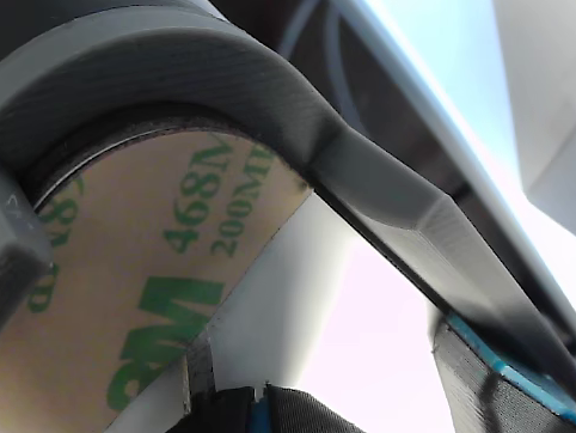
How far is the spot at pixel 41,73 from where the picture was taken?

0.089 metres.

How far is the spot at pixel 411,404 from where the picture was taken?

0.157 metres.

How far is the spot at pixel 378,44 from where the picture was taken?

0.247 metres.

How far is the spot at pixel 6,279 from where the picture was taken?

0.074 metres.

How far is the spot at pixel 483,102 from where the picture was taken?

0.283 metres.

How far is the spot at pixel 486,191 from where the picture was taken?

0.309 metres.

